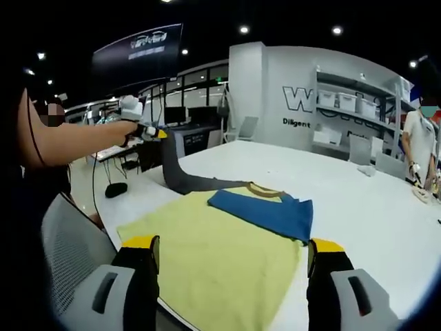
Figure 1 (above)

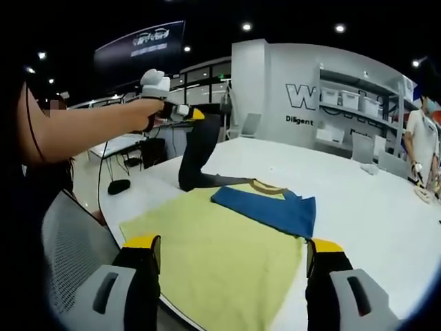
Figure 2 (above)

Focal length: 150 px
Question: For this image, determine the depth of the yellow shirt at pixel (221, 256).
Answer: 23.7 centimetres.

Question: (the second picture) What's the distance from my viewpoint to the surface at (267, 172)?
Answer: 58.8 centimetres.

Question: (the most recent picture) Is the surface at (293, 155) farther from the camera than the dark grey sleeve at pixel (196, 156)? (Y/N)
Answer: Y.

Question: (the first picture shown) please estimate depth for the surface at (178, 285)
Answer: 17.5 centimetres.

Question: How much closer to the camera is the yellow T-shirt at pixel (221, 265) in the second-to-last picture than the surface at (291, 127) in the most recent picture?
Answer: 225.9 centimetres.

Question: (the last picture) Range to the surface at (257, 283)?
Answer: 18.3 centimetres.

